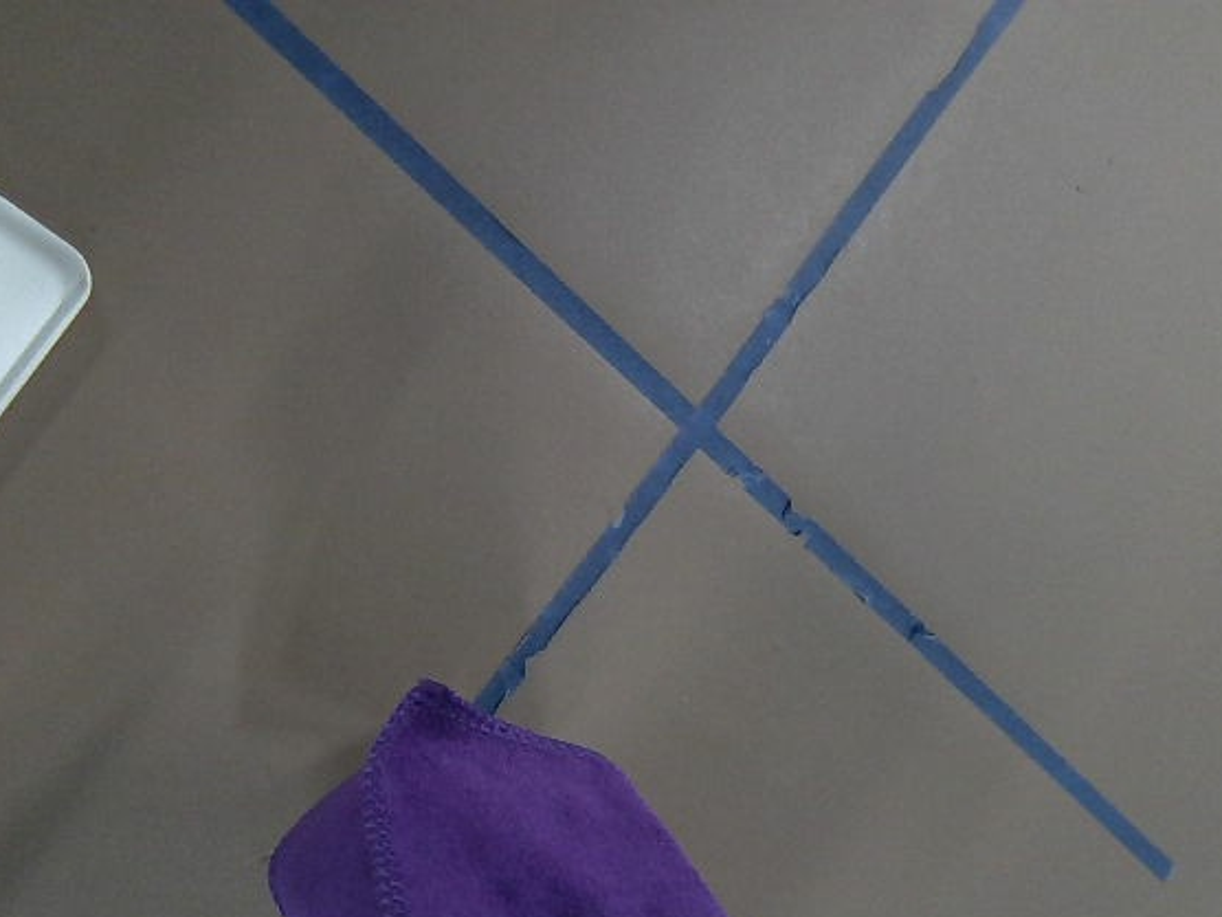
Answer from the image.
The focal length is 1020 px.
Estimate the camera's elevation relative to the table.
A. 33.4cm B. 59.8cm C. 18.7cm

A.

